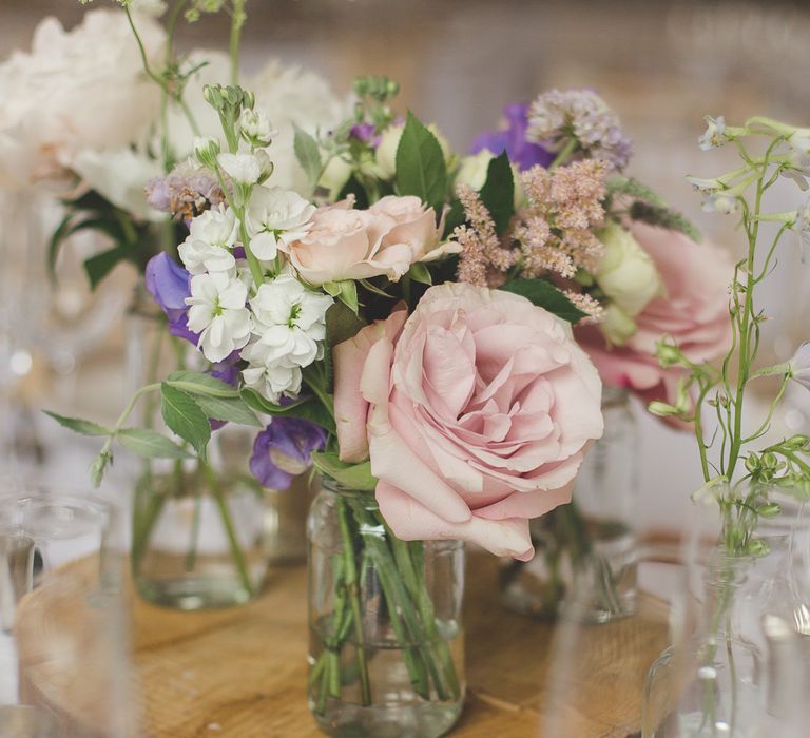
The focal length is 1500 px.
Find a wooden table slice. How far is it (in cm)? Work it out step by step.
Position in the image: (271, 665)
Edge pixels: (23, 665), (645, 671)
Size in pixels = √((645 − 23)² + (671 − 665)²) = 622 px
True size ≈ 30.6 cm
Distance from the camera = focal length × true size ÷ size in pixels = 1500 × 30.6 ÷ 622 = 73.8 cm
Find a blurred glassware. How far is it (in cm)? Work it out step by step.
Position in the image: (585, 536)
Edge pixels: (556, 616), (628, 394)
Size in pixels = √((628 − 556)² + (616 − 394)²) = 233 px
True size ≈ 12.7 cm
Distance from the camera = focal length × true size ÷ size in pixels = 1500 × 12.7 ÷ 233 = 81.8 cm
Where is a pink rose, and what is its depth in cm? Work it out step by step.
Position in the image: (467, 414)
Edge pixels: (374, 324), (562, 503)
Size in pixels = √((562 − 374)² + (503 − 324)²) = 260 px
True size ≈ 10.4 cm
Distance from the camera = focal length × true size ÷ size in pixels = 1500 × 10.4 ÷ 260 = 60.0 cm
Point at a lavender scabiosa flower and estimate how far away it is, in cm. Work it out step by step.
Position in the image: (578, 125)
Edge pixels: (532, 105), (631, 148)
Size in pixels = √((631 − 532)² + (148 − 105)²) = 108 px
True size ≈ 4.9 cm
Distance from the camera = focal length × true size ÷ size in pixels = 1500 × 4.9 ÷ 108 = 68.1 cm
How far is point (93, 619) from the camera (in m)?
0.71
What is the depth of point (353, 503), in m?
0.66
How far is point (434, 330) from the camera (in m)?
0.60
